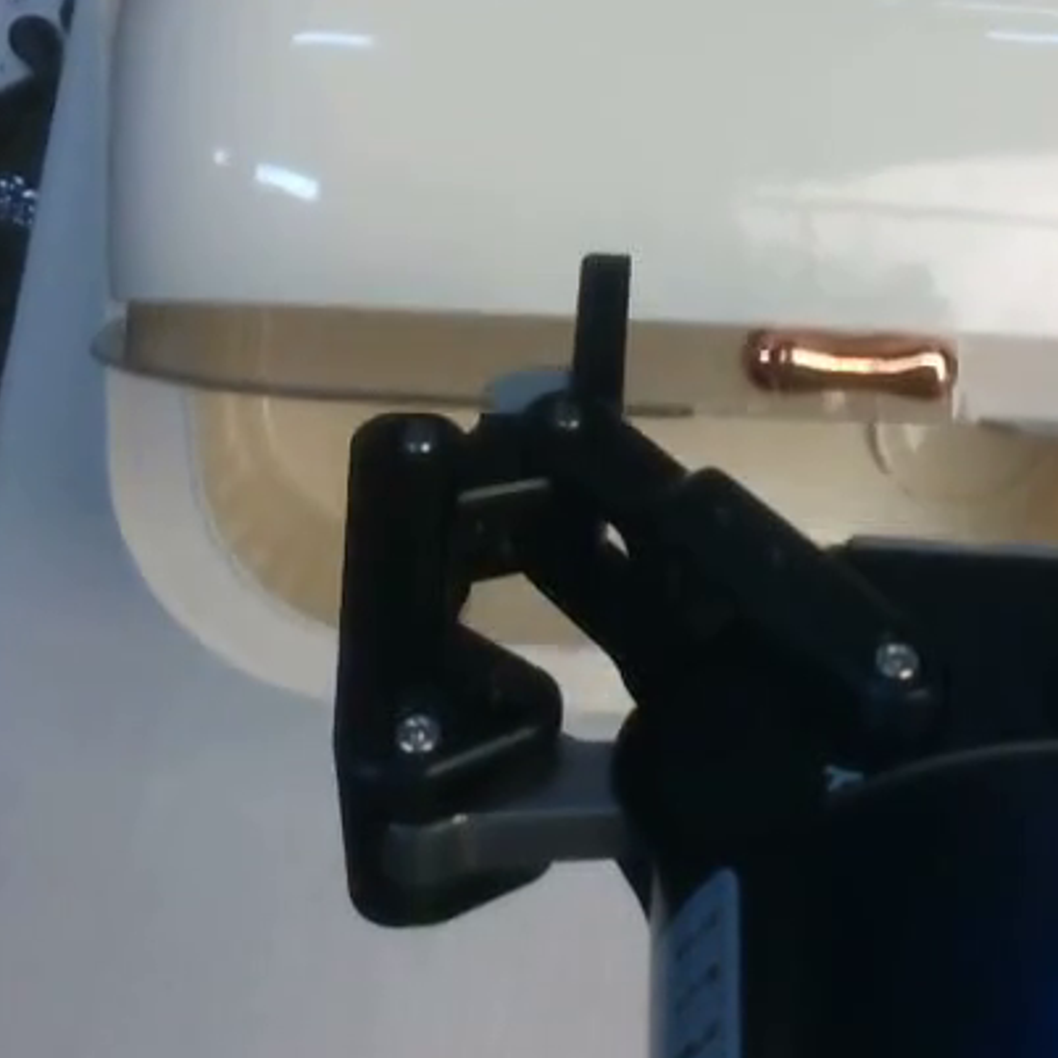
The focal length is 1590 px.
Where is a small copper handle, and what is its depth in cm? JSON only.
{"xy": [911, 367], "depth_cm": 33.3}
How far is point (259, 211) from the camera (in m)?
0.32
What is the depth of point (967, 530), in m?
0.61
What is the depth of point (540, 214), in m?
0.32
